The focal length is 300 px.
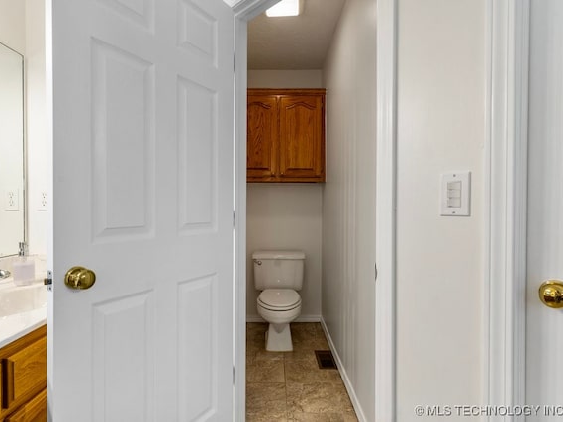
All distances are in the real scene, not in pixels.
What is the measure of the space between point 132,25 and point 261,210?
2.24 m

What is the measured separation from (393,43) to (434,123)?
11.7 inches

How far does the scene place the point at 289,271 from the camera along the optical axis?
2.86m

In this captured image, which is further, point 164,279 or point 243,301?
point 243,301

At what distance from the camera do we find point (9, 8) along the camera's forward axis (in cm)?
140

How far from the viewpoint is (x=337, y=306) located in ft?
7.50

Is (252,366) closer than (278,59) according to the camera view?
Yes

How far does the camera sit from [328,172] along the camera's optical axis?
2.81 m

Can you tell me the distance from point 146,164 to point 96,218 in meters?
0.24

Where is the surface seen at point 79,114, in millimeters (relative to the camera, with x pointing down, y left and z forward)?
(-279, 581, 867)

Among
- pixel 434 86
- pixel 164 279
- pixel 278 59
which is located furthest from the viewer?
pixel 278 59

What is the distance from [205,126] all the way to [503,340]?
120 centimetres

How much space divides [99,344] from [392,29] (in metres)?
1.32

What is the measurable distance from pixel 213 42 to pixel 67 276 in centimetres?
107

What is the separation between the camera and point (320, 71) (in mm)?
3111

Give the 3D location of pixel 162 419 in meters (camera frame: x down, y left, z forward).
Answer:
(0.77, 0.44, 1.11)

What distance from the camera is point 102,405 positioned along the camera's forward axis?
3.06ft

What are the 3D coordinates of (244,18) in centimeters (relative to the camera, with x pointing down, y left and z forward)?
(-93, 18, 146)

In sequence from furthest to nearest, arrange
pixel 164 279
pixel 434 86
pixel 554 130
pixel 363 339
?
pixel 363 339 → pixel 164 279 → pixel 434 86 → pixel 554 130

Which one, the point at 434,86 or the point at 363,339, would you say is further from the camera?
the point at 363,339

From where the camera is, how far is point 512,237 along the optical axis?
27.9 inches

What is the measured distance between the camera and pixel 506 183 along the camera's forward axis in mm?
715

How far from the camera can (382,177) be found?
99cm
